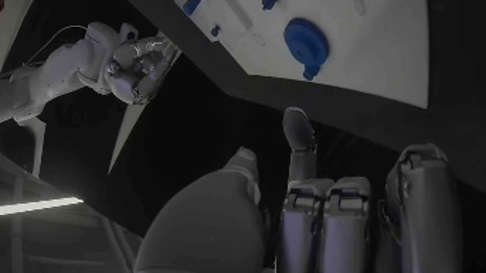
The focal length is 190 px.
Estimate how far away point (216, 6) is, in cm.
25.9
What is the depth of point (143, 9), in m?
0.480
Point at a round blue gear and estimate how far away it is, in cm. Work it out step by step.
Location: (306, 43)
Edge pixels: (293, 19), (320, 66)
Size in the image = √((320 - 293)² + (66 - 19)²) = 54 px
Actual size ≈ 6.0 cm
Depth = focal length × actual size / size in the image = 190 × 6.0 / 54 = 21.1 cm
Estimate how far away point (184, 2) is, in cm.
28.5
